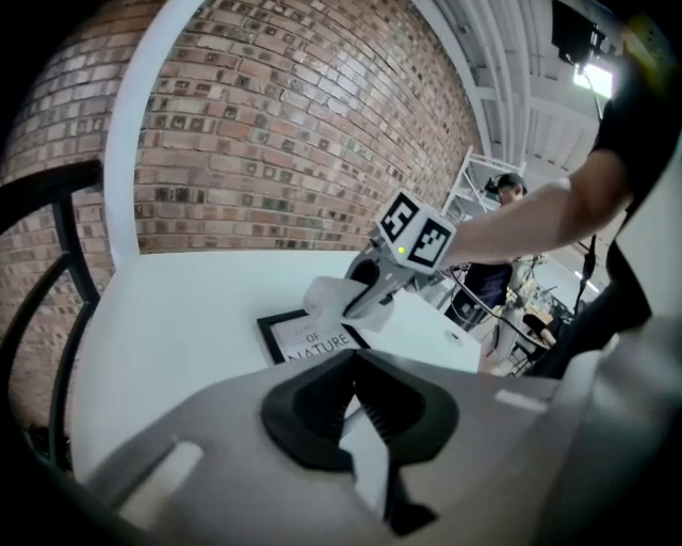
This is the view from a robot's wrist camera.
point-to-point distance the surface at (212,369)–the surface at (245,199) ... 59.9 cm
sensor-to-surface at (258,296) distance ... 28.9 cm
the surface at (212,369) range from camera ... 14.9 cm
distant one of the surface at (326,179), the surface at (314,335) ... the surface at (326,179)
